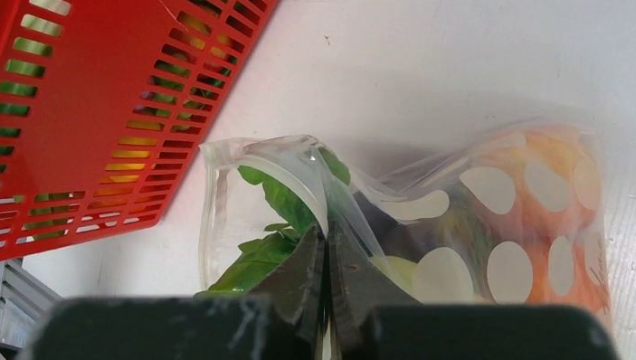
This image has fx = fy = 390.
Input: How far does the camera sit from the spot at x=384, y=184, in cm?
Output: approx. 32.8 cm
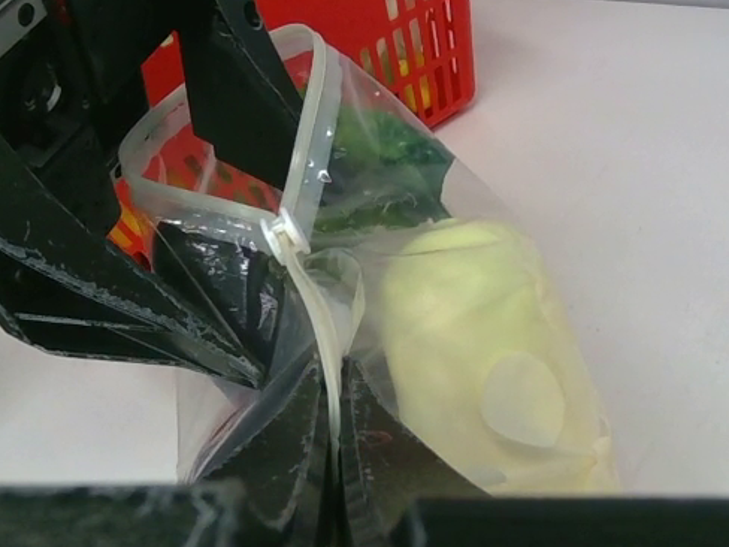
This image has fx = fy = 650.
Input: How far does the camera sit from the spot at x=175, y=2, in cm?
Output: approx. 20.2 cm
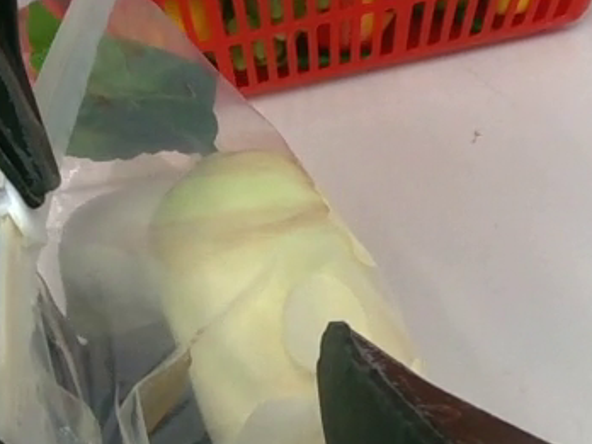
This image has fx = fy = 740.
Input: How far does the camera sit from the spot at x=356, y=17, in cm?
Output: approx. 47.8 cm
